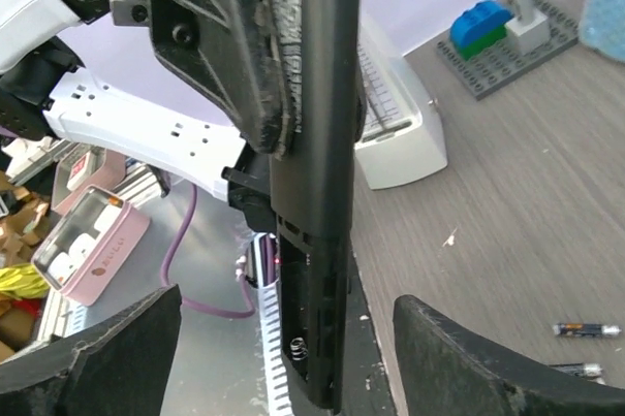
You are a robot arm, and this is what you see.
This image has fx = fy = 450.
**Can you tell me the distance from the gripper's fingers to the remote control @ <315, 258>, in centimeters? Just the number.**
3.2

